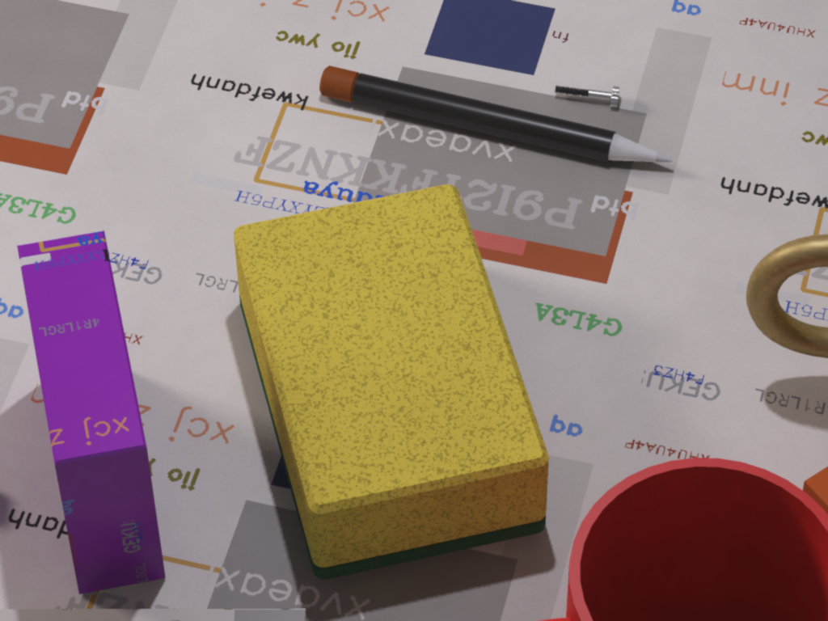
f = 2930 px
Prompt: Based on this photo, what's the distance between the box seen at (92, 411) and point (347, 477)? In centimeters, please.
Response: roughly 8.0 cm

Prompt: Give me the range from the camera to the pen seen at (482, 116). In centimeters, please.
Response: roughly 100.3 cm

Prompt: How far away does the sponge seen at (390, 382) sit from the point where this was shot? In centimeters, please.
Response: roughly 89.8 cm

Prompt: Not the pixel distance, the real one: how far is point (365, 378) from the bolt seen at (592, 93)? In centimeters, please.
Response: roughly 17.0 cm

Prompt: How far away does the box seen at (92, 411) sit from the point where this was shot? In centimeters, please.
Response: roughly 85.3 cm

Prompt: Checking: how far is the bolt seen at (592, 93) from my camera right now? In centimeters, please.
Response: roughly 101.5 cm

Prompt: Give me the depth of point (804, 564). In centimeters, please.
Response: roughly 83.1 cm

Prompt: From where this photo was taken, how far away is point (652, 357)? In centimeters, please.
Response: roughly 95.2 cm

